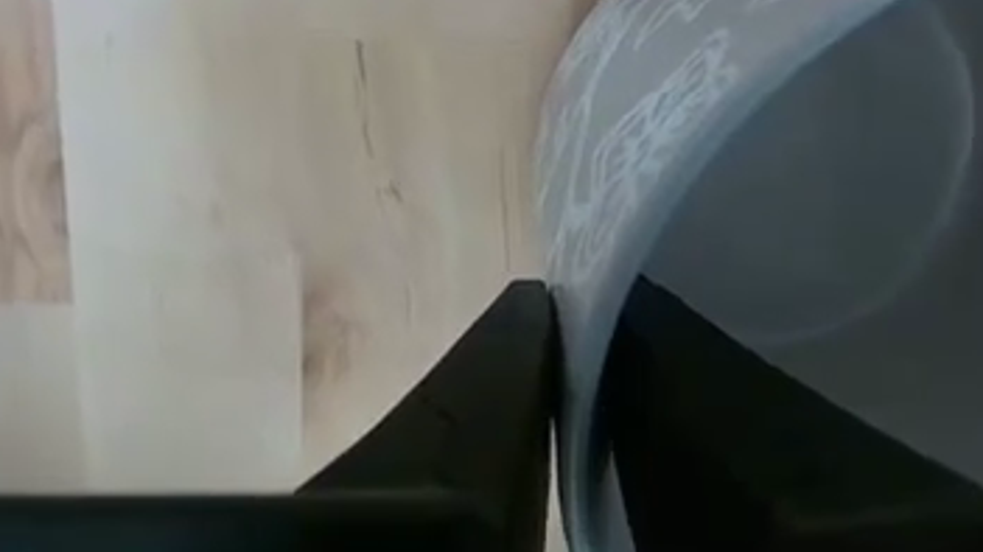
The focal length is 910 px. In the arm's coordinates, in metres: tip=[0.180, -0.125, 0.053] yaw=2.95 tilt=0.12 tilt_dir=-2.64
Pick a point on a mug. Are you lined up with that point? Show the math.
Mug: at (961, 130)
Going straight down, the gripper lands at: (510, 167)
Gap right in the image ~ 0.081 m
Gap up in the image ~ 0.008 m
Image right, in the arm's axes = (cos(yaw), sin(yaw)) = (cos(2.95), sin(2.95)) = (-0.982, 0.190)
Image up, in the arm's axes = (-sin(yaw), cos(yaw)) = (-0.190, -0.982)
Move = gap right * image right + gap up * image up = 0.081 * (-0.982, 0.190) + 0.008 * (-0.190, -0.982) = (-0.081, 0.008) m
New position = tip + move = (0.180, -0.125) + (-0.081, 0.008) = (0.099, -0.117) m
Distance to move = sqrt((-0.081)**2 + 0.008**2) = 0.081 m
Lined up (within 0.02 m)? 0.081 >= 0.02, so no
